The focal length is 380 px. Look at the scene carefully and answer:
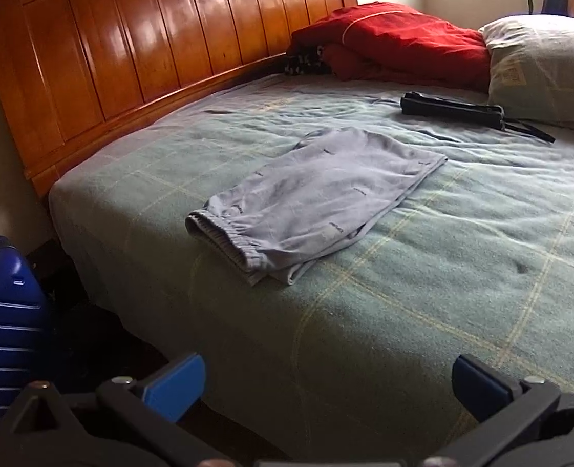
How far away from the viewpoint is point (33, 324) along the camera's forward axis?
0.544m

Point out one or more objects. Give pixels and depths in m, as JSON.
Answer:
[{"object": "folded shorts", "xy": [318, 198], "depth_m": 0.431}]

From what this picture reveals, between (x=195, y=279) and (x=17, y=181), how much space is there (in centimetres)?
75.8

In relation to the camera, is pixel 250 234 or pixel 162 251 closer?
pixel 250 234

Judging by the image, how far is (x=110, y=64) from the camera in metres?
0.841

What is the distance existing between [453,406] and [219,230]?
27.1 centimetres

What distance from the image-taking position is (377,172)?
47.4 cm

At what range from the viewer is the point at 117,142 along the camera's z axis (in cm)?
86.7

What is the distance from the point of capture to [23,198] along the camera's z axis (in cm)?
84.4

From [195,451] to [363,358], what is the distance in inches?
9.55

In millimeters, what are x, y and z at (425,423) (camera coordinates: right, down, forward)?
(101, 140, 245)

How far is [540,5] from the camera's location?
1.409m

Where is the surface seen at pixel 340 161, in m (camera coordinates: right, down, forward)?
(0.070, -0.096, 0.501)

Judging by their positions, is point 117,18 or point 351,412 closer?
point 351,412

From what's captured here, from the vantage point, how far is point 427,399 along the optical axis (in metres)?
0.247

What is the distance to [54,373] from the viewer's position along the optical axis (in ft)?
1.910

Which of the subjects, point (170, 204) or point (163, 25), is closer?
point (170, 204)

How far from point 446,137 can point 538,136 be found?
0.621ft
